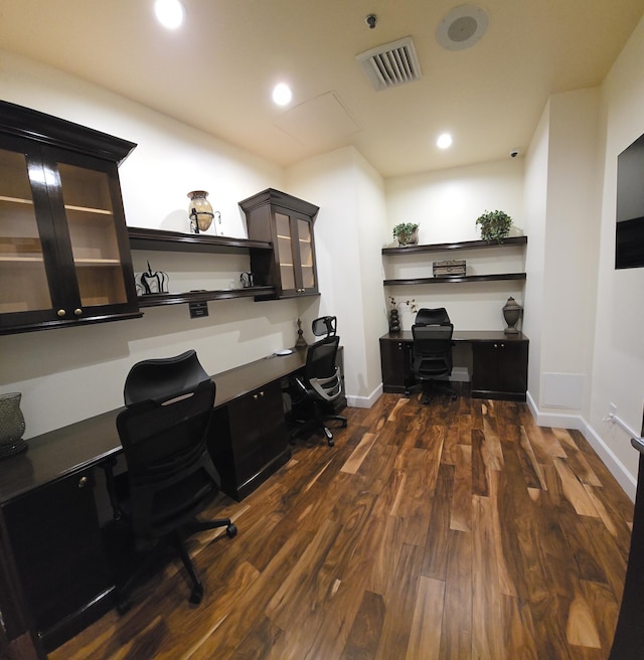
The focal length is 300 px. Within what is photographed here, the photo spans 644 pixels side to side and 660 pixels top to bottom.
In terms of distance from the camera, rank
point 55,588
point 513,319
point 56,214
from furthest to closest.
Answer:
point 513,319 → point 56,214 → point 55,588

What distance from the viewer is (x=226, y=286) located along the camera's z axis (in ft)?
9.56

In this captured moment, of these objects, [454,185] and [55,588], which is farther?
[454,185]

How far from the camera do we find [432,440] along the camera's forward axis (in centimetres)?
292

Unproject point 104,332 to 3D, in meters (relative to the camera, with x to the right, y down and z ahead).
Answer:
(-1.49, 0.02, 2.03)

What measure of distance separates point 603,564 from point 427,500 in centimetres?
92

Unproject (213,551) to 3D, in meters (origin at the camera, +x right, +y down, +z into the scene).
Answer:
(-0.67, 1.37, 1.83)

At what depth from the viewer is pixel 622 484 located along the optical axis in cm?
208

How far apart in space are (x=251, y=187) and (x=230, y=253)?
87 cm

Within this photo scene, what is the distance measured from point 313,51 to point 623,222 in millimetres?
2174

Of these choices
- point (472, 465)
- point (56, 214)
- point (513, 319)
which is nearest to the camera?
point (56, 214)

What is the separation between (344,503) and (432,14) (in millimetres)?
3155

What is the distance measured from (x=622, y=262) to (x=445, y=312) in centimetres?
242

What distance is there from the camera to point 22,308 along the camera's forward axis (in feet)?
4.94

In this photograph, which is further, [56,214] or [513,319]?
[513,319]

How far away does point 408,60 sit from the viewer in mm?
2062

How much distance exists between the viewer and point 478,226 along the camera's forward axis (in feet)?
13.7

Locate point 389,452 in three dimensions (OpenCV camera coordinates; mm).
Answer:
(632, 1138, 2760)

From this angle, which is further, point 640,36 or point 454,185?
point 454,185

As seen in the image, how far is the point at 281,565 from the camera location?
170 cm

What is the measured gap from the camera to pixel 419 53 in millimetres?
2027

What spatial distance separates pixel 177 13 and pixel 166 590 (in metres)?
3.12

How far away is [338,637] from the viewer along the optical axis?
4.36 ft
